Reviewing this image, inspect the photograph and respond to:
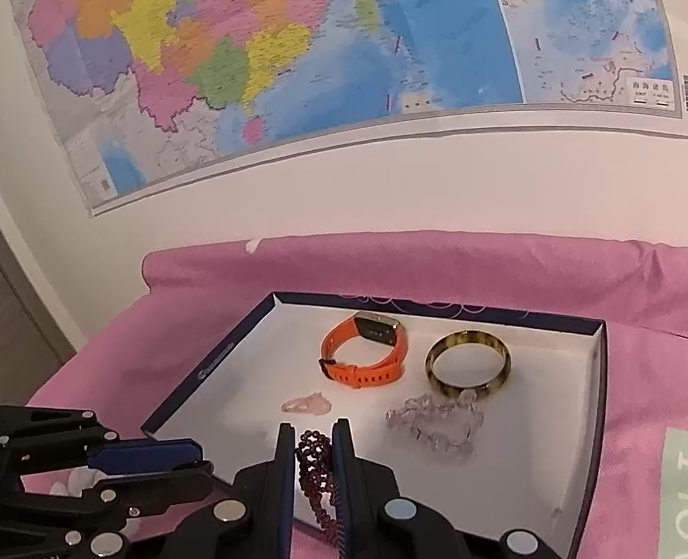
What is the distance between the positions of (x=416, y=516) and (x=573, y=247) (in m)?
0.300

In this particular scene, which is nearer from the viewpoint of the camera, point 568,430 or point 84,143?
point 568,430

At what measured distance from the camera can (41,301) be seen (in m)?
1.152

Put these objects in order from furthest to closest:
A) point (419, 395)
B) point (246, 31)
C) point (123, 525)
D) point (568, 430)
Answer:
point (246, 31), point (419, 395), point (568, 430), point (123, 525)

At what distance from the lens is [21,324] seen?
108.1 centimetres

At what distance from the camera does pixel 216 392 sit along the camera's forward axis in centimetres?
30.9

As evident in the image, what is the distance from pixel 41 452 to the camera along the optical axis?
144 millimetres

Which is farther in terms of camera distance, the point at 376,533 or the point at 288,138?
the point at 288,138

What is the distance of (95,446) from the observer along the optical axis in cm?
15.9

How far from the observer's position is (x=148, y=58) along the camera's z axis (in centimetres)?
40.7

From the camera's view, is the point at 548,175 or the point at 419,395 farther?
the point at 548,175

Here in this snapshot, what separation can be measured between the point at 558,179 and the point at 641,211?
7.8 centimetres

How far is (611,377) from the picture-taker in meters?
0.217

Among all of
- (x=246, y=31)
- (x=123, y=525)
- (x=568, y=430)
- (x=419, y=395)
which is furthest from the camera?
(x=246, y=31)

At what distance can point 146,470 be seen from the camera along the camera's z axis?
0.541 feet

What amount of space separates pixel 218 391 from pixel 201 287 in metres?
0.275

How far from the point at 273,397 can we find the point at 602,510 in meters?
0.247

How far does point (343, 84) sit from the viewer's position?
335mm

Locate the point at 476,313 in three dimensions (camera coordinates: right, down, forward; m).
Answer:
(0.097, 0.023, 0.279)

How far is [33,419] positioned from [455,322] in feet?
0.964

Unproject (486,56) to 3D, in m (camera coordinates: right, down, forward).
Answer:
(0.114, -0.179, 0.263)

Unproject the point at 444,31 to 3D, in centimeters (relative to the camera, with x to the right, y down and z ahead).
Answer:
(8.3, -20.1, 26.6)

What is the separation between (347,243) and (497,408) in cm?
24.0
